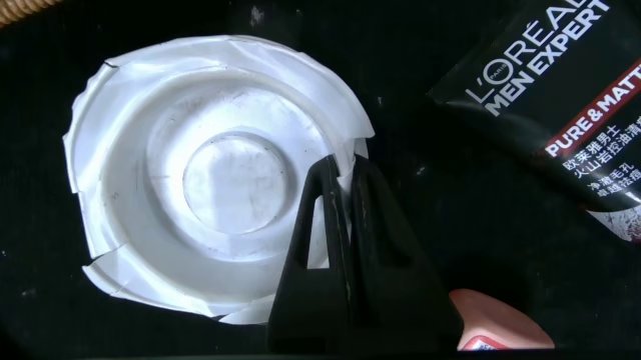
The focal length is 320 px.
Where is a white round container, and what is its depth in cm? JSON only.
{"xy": [212, 114], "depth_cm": 11.2}
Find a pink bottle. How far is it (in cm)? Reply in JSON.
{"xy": [499, 329], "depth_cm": 13.6}
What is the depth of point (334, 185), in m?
0.102
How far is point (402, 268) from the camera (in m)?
0.074
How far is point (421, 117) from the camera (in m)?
0.134
